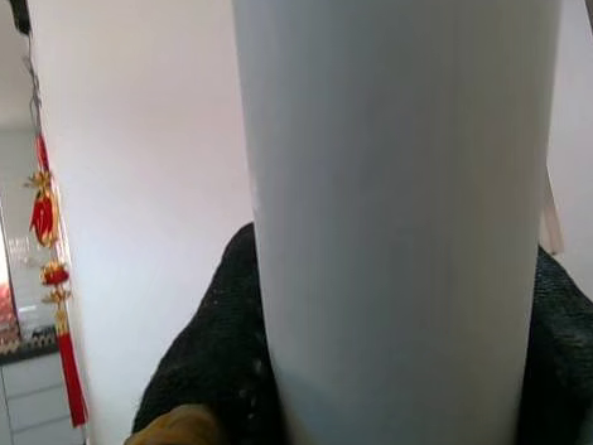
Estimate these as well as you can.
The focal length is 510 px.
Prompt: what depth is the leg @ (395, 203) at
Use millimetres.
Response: The depth is 53 mm.

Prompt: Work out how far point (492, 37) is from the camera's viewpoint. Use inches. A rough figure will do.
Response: Roughly 2 in from the viewpoint.

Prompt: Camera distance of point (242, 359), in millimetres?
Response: Approximately 61 mm.

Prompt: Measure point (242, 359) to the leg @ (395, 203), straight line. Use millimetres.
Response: Roughly 26 mm.

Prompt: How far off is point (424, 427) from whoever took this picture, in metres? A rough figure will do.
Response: 0.06 m, roughly.

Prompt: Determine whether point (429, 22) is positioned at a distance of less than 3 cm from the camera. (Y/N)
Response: N

